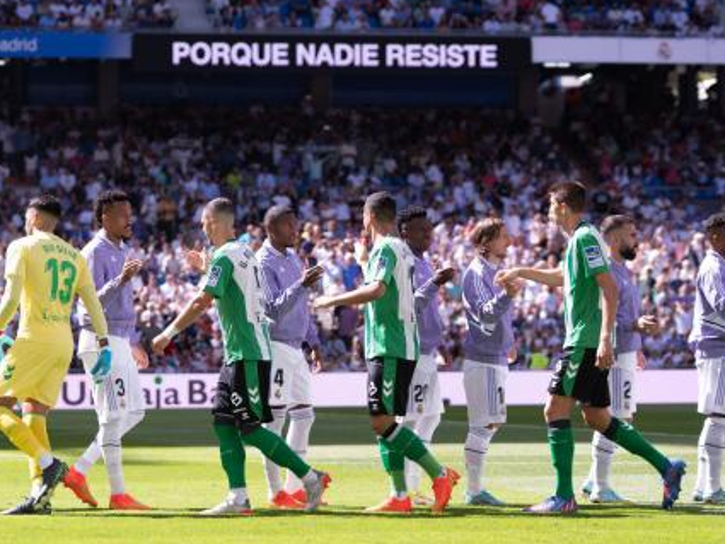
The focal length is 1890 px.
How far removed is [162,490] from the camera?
17968 mm

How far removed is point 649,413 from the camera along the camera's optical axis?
34414 mm

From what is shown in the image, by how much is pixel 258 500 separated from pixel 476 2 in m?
35.3

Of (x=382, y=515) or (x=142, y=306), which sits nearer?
(x=382, y=515)

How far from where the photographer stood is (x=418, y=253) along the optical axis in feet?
55.3

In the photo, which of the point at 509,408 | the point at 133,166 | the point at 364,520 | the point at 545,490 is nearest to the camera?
the point at 364,520

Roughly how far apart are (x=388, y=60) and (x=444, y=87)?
647 centimetres

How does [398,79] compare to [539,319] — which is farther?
[398,79]

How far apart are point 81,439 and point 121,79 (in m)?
26.6

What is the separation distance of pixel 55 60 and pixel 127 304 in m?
36.5

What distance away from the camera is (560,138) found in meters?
53.5

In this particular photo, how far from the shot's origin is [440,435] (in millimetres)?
27551

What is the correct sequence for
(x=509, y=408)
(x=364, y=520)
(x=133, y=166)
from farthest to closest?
(x=133, y=166) > (x=509, y=408) > (x=364, y=520)

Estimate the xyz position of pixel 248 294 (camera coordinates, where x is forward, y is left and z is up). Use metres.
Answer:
(14.96, 0.91, -0.18)

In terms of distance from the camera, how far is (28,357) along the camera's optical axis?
14.9 m

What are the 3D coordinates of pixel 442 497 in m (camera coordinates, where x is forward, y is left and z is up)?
(14.96, -0.63, -1.78)

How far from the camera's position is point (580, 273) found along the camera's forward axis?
14.9 m

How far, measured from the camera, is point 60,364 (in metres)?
15.1

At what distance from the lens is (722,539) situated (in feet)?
43.4

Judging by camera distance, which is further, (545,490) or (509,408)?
(509,408)

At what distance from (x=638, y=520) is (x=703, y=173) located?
38.3m

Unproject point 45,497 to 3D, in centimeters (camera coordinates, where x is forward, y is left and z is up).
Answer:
(1485, 250, -178)

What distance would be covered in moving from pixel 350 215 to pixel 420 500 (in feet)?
99.2
